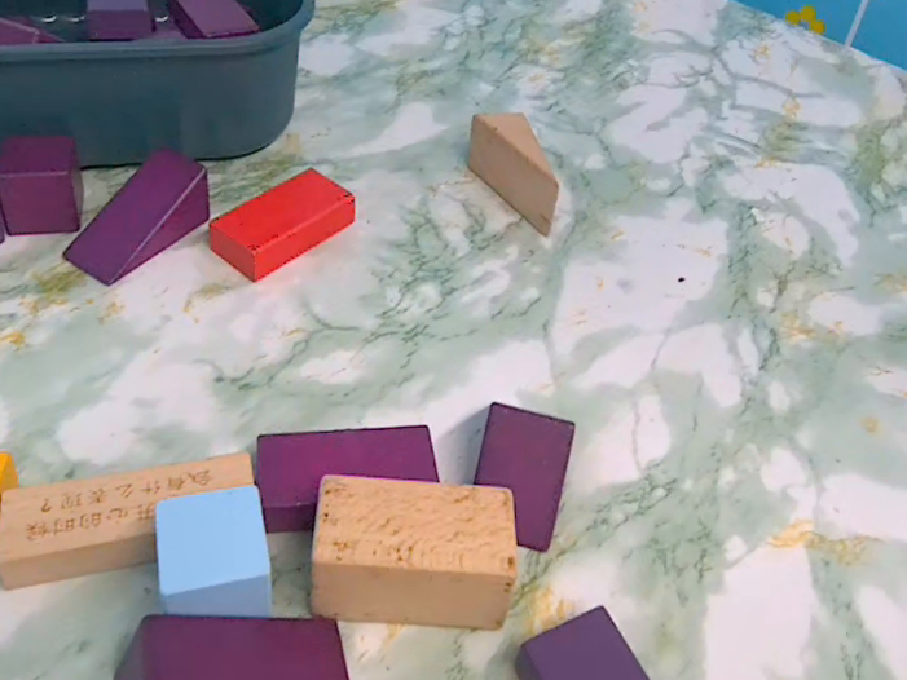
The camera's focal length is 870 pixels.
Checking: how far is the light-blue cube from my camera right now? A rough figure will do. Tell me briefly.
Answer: Roughly 25 cm.
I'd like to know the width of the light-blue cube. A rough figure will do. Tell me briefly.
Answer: 3 cm
